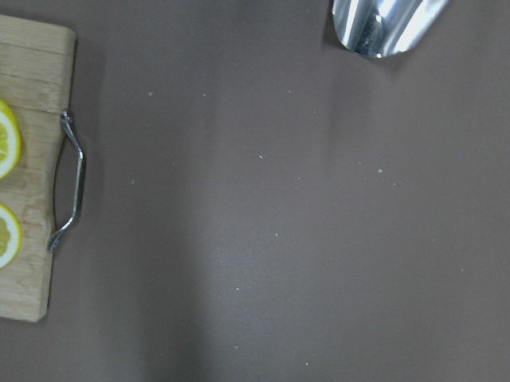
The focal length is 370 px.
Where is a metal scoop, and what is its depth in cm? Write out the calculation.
Pixel: (374, 28)
Endpoints: (335, 29), (428, 29)
Span in the image = 428 - 335 = 93 px
Physical span ≈ 7.5 cm
Depth = focal length × physical span / span in the image = 370 × 7.5 / 93 = 29.8 cm
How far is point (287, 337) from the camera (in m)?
0.332
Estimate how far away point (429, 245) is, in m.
0.324
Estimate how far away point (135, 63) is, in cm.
29.4
